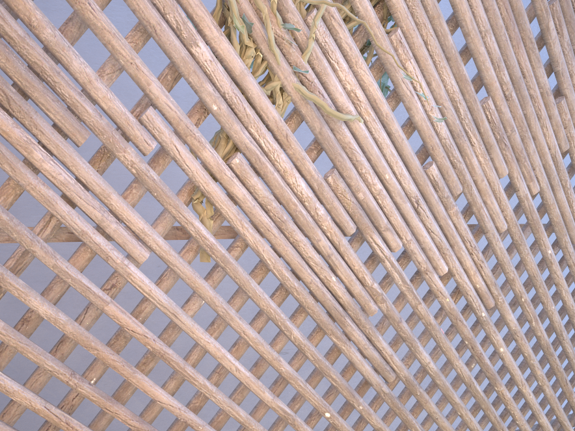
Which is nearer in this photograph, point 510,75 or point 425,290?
point 510,75

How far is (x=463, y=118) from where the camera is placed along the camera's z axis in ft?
5.11

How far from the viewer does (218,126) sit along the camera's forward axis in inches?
107

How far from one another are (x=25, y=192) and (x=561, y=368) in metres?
2.17

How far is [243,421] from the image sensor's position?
1.21 m

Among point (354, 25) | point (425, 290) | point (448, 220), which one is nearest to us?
point (354, 25)

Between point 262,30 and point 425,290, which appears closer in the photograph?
point 262,30

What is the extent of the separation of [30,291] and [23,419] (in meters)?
1.64

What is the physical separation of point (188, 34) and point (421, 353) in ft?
3.06

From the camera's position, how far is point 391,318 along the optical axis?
1.45 metres

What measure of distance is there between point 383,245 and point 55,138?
0.77m

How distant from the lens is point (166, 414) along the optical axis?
8.37 ft

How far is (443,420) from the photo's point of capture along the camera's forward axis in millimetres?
1572

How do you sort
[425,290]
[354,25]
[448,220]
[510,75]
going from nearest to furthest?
[354,25]
[448,220]
[510,75]
[425,290]

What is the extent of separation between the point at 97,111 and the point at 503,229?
44.7 inches

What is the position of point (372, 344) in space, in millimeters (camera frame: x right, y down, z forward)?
(231, 327, 1444)

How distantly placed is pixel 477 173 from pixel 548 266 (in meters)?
0.48

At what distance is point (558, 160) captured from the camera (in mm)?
1771

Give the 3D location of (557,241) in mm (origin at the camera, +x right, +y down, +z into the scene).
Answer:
(906, 83, 1918)

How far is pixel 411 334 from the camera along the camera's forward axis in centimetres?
149

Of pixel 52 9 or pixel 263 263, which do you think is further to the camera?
pixel 52 9

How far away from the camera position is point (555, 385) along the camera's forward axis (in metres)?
1.99

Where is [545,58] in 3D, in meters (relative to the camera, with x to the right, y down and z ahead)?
(1.41, -0.79, 3.52)
